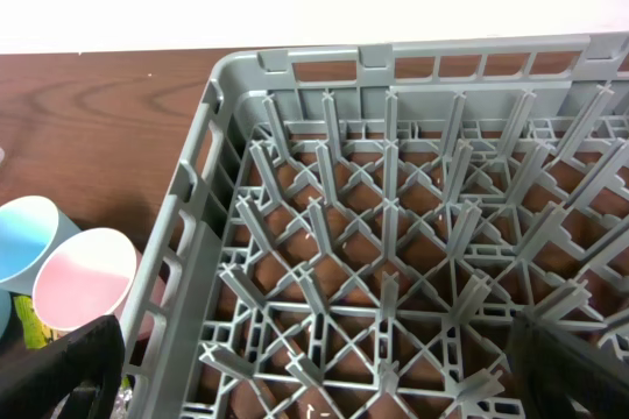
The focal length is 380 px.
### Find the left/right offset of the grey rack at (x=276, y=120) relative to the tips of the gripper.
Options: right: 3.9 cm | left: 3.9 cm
left: 3.9 cm

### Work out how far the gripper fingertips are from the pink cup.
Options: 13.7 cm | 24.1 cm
24.1 cm

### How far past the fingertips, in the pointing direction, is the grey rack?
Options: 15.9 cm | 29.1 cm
29.1 cm

